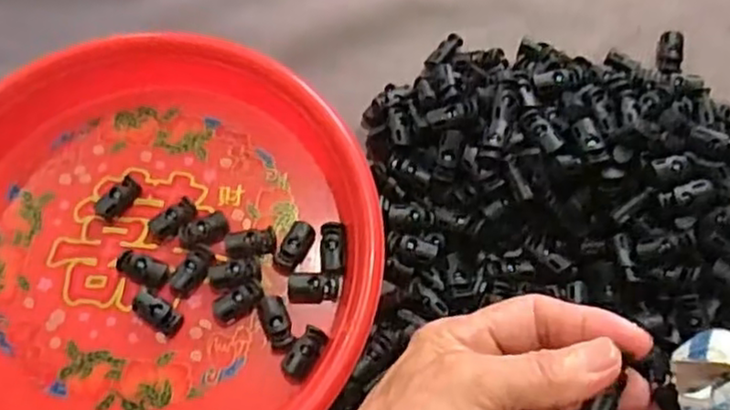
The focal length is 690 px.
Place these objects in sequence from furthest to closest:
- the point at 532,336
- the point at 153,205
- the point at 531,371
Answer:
the point at 153,205 → the point at 532,336 → the point at 531,371

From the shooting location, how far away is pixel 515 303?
26.4 centimetres

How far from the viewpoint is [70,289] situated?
37.7 centimetres

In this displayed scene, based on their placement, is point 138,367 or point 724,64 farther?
point 724,64

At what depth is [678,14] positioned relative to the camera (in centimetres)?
43.1

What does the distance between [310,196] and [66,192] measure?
0.461 ft

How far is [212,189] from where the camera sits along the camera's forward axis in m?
0.396

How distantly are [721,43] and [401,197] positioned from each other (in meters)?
0.221

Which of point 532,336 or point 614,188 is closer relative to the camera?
point 532,336

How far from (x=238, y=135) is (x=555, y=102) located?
182 millimetres

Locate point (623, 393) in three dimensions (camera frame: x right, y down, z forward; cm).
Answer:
(9.1, 6.6, 24.4)

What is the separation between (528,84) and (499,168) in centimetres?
6.1

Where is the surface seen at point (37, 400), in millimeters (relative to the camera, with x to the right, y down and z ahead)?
(-167, 100, 354)

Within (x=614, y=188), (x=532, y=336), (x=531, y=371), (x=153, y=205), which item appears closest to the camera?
(x=531, y=371)

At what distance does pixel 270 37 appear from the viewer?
1.424 ft

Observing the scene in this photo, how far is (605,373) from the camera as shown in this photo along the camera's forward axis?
231mm

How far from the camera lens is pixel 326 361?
34.5 cm

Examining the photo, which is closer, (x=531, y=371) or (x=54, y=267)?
(x=531, y=371)

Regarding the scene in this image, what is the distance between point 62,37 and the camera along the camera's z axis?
43.2 cm

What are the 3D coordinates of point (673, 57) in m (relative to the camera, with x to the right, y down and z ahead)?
(0.186, -0.089, 0.417)

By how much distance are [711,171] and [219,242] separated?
0.846ft

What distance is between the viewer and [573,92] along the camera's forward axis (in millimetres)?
380

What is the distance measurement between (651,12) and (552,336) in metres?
0.267
